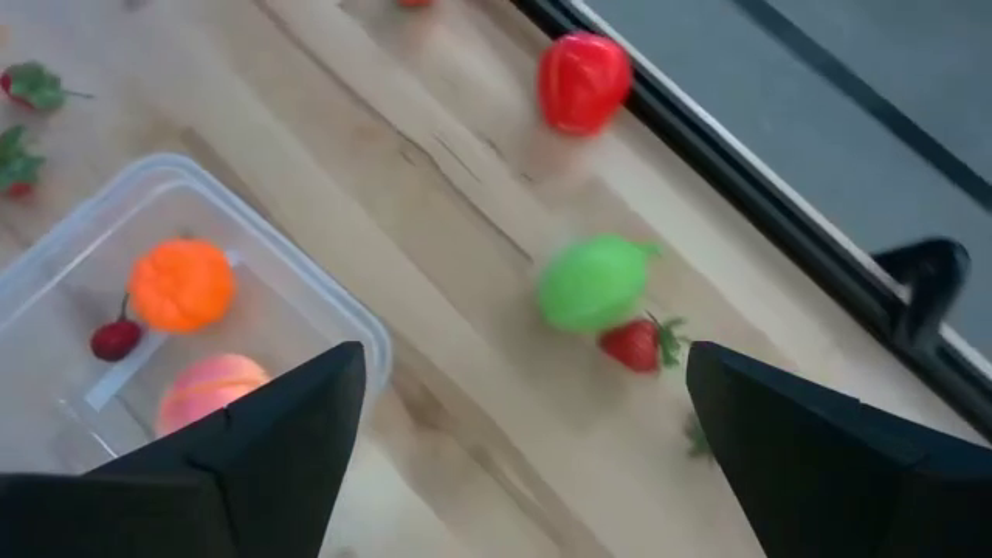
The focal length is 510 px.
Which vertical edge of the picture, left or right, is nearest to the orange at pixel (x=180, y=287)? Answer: Left.
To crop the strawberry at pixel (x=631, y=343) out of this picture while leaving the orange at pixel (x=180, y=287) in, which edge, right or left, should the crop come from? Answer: Right.
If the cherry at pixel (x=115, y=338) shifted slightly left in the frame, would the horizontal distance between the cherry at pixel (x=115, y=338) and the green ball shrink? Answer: No.
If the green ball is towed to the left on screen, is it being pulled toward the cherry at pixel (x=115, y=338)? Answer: Yes.
